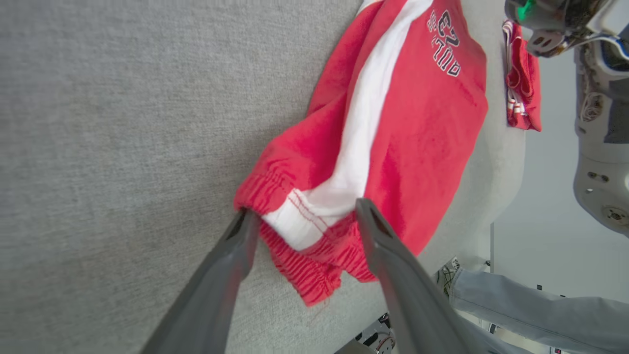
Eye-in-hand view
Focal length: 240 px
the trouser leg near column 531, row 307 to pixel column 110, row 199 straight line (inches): 52.9
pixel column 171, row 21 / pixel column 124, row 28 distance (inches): 0.8
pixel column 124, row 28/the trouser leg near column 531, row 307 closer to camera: pixel column 124, row 28
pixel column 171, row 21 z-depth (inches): 4.4
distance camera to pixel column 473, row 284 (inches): 45.0
